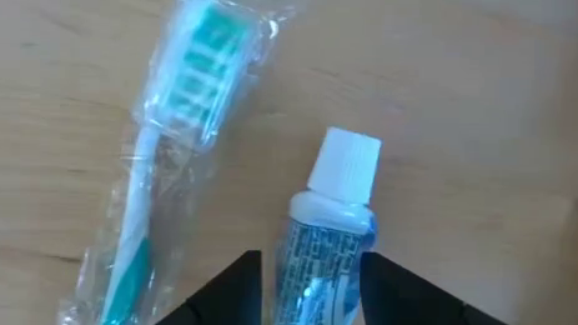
How far is the white cap seen at (x=345, y=166) from where the picture was taken? No need to be exact.
The depth is 105 mm.

how much do we shift the wrist sideways to center the fingers on the wrapped teal-and-white toothbrush seen at (x=174, y=134)
No need to be exact.
It's 39 mm to the left.

How much farther forward along the gripper's pointing direction is the wrapped teal-and-white toothbrush seen at (x=174, y=134) than the fingertips? No need to be exact.
15 mm from the fingertips.

hand lined up w/ the white cap seen at (x=345, y=166) to within 40 mm? Yes or no?
yes

